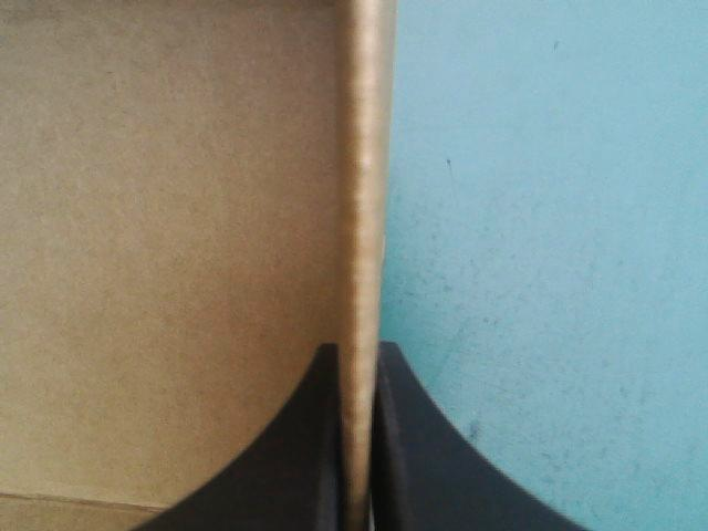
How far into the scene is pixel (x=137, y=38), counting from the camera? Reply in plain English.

Pixel (x=137, y=38) sits 15.8 centimetres from the camera.

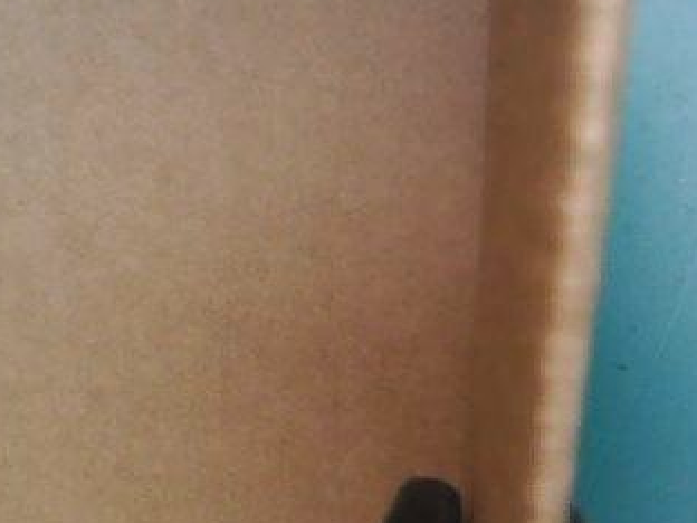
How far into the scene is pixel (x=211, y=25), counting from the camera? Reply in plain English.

Pixel (x=211, y=25) sits 16.6 centimetres from the camera.

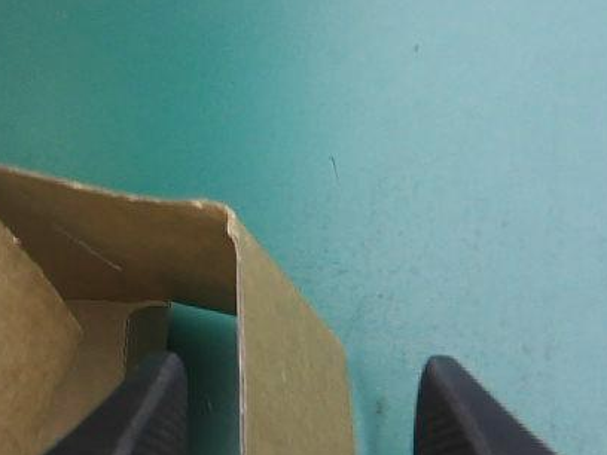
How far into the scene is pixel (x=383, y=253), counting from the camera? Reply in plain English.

Pixel (x=383, y=253) sits 42.1 centimetres from the camera.

